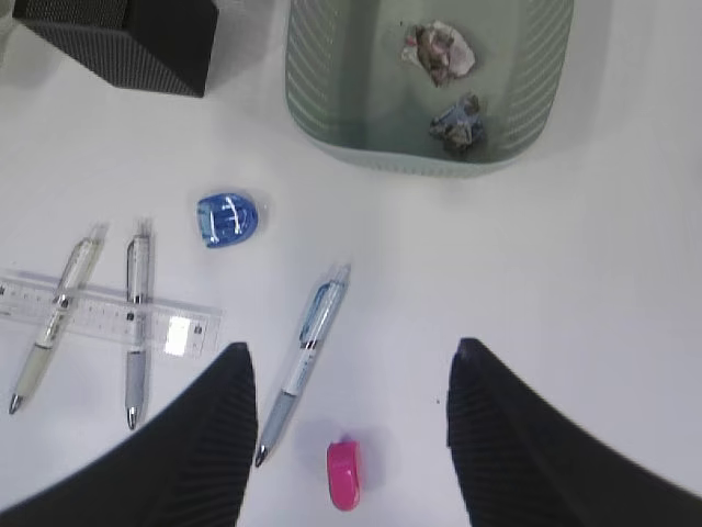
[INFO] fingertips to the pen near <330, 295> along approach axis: 23 centimeters
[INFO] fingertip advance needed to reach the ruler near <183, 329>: 23 centimeters
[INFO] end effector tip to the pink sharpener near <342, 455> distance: 25 centimeters
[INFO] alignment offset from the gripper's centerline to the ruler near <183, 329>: left 11 centimeters / down 15 centimeters
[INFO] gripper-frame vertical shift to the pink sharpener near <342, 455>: down 19 centimeters
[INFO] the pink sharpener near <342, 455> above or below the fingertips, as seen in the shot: below
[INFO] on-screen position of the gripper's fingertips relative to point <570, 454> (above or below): above
